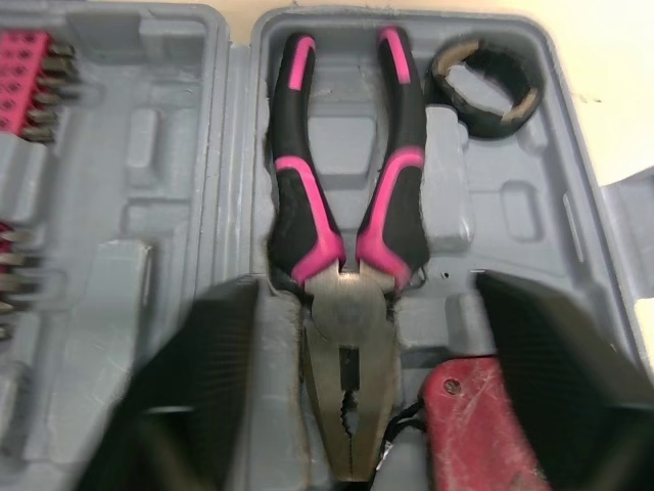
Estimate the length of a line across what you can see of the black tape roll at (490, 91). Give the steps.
Real size ≈ 4.3 cm
Endpoints: (435, 55), (528, 117)
Size in pixels = √((528 − 435)² + (117 − 55)²) = 112 px
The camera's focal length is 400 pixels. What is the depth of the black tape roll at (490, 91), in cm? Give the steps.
Depth = focal length × real size / size in pixels = 400 × 4.3 / 112 = 15.4 cm
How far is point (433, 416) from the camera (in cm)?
10.8
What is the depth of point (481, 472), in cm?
10.0
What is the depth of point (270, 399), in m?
0.11
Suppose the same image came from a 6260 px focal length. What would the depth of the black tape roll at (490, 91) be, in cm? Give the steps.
Depth = focal length × real size / size in pixels = 6260 × 4.3 / 112 = 240.3 cm
